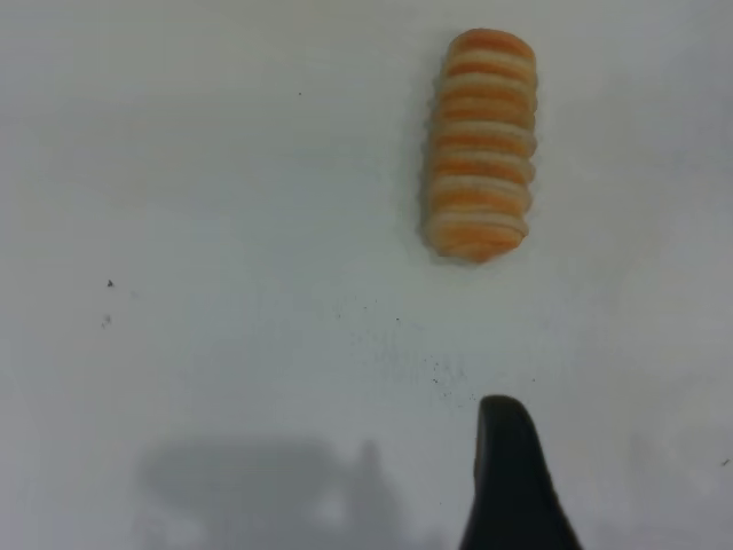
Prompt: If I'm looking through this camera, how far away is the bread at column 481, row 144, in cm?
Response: I'd say 40.8 centimeters.

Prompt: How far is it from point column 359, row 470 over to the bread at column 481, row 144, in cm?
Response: I get 19.7 centimeters.

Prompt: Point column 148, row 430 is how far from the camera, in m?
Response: Depth: 0.376 meters.

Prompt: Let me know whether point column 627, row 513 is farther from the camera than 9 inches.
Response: Yes.

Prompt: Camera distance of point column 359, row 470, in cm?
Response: Depth: 38.3 centimeters.

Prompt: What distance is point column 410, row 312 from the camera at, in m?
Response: 0.411 meters.

